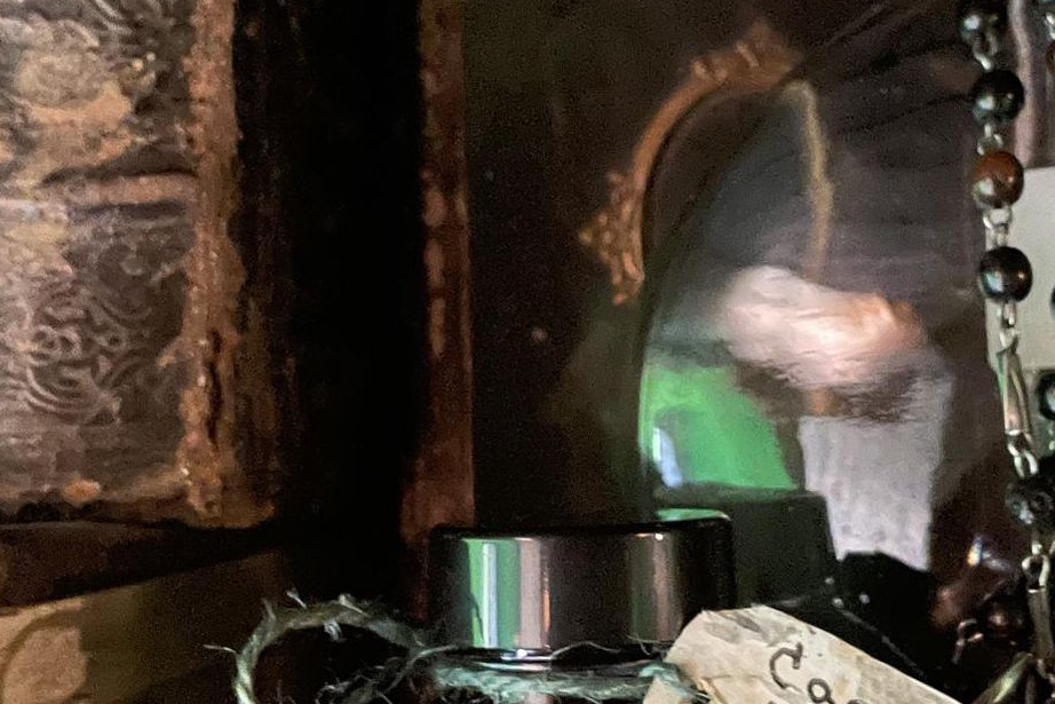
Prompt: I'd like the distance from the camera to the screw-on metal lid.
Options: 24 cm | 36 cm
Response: 24 cm

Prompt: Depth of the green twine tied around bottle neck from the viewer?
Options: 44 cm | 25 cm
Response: 25 cm

